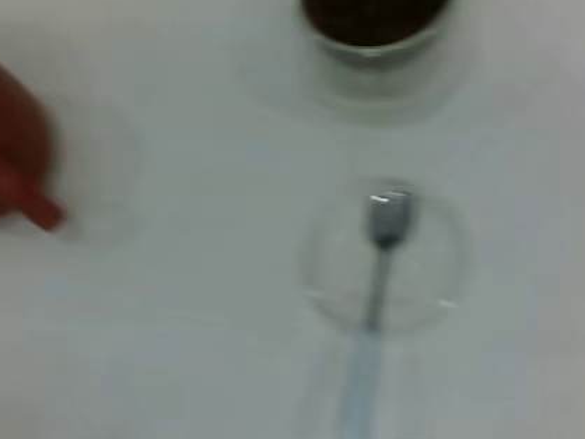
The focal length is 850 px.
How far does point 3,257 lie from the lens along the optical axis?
0.498m

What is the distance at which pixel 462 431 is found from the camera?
436 mm

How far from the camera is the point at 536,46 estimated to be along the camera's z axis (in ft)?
1.610

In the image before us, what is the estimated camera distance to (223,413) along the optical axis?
0.454 metres

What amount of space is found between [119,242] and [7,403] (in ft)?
0.365

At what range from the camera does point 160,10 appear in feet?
1.750

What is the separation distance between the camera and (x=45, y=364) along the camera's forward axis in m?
0.475

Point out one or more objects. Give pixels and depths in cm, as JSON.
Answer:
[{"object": "spoon", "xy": [377, 277], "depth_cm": 46.5}]

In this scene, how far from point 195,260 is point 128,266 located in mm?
40

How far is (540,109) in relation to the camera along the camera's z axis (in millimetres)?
480

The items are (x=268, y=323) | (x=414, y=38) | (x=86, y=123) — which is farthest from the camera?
(x=86, y=123)

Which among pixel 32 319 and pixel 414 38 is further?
pixel 32 319

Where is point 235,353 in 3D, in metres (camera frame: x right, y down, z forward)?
(-0.031, 0.073, 0.463)

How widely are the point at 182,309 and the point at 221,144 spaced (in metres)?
0.100

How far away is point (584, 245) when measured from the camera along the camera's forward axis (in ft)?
1.496

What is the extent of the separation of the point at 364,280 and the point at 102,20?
23.5 cm

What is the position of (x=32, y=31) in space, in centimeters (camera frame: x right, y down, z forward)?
(-16.5, -11.9, 54.2)

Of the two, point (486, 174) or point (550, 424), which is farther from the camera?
point (486, 174)
